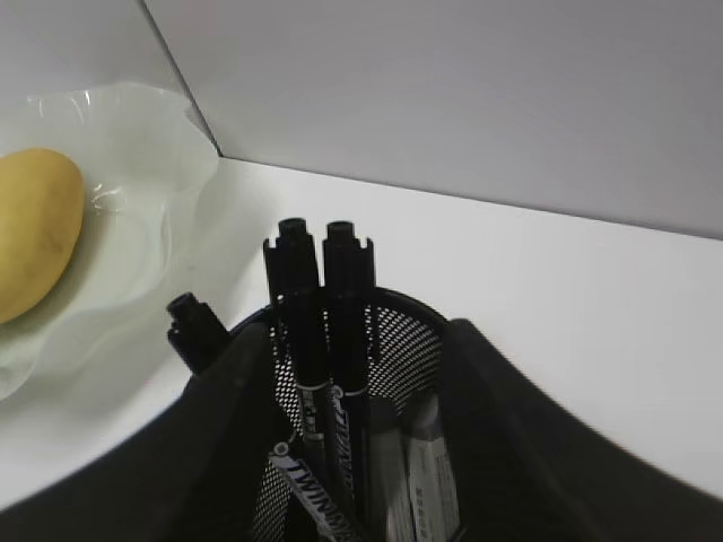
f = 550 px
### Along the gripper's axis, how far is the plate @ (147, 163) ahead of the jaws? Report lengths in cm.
23.3 centimeters along the approach axis.

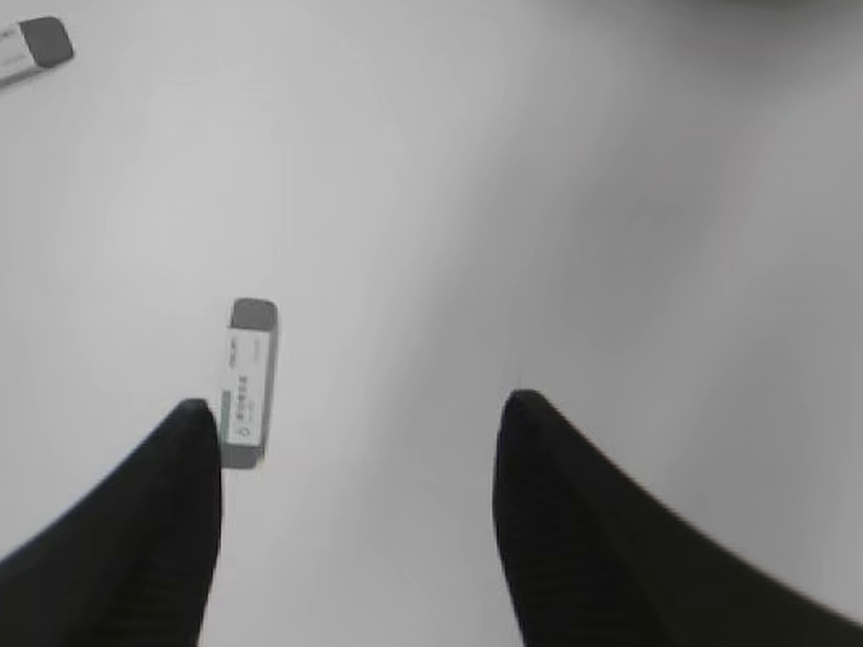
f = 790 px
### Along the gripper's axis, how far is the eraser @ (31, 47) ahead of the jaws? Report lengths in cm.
17.8 centimeters along the approach axis.

